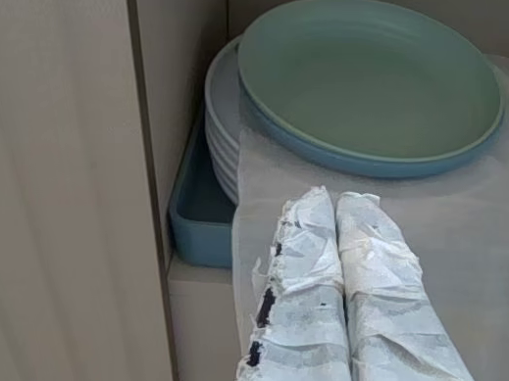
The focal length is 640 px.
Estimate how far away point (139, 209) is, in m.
0.337
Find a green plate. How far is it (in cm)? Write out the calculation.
Location: (368, 77)
Endpoints: (238, 58), (502, 119)
Span in pixels = sqrt((502 - 238)**2 + (119 - 58)**2) = 271 px
Physical span ~ 18.6 cm
Depth = focal length * physical span / span in pixels = 640 * 18.6 / 271 = 43.9 cm
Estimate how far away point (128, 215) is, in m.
0.341
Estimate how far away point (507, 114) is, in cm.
46.2
